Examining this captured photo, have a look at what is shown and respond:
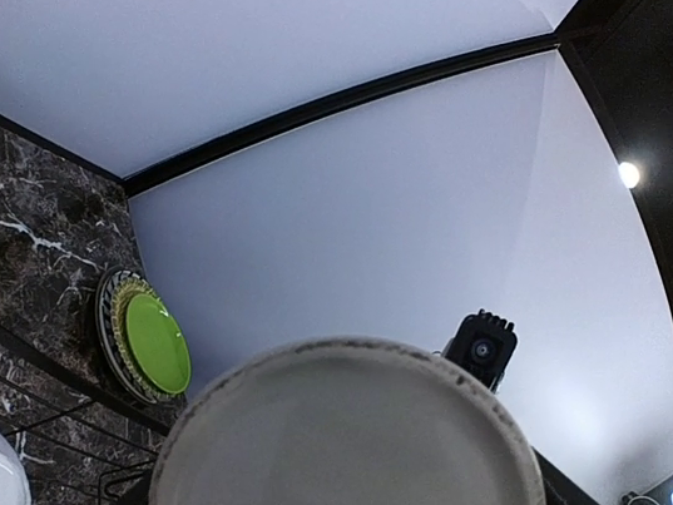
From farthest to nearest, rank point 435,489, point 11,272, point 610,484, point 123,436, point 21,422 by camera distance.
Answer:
point 610,484, point 123,436, point 11,272, point 21,422, point 435,489

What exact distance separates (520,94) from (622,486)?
85.4cm

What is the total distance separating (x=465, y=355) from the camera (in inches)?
9.56

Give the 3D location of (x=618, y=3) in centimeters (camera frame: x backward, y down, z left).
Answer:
(-207.6, -164.2, -185.7)

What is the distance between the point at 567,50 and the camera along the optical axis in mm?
2443

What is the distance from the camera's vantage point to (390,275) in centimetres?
75.7

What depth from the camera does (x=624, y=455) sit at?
2.242 feet

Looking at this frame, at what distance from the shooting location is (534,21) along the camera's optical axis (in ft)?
2.357

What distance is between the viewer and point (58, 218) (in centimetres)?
48.8

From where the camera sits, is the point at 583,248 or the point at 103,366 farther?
the point at 583,248

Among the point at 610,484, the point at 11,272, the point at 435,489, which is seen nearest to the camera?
the point at 435,489

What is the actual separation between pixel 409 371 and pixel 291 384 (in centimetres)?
2.0

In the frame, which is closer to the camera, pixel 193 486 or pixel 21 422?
pixel 193 486

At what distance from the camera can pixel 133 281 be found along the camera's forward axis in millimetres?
576

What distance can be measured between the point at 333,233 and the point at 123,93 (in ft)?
1.404

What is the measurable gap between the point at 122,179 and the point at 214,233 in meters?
0.223

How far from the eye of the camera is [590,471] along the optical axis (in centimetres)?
68.7

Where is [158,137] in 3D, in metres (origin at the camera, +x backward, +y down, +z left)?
(-0.684, -0.199, 0.308)

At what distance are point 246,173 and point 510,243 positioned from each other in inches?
20.13

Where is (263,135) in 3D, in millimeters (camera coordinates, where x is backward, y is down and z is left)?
(-789, -221, 138)

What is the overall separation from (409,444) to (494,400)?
0.053 feet

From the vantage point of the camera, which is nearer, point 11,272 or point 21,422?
point 21,422

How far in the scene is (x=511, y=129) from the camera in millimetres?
773
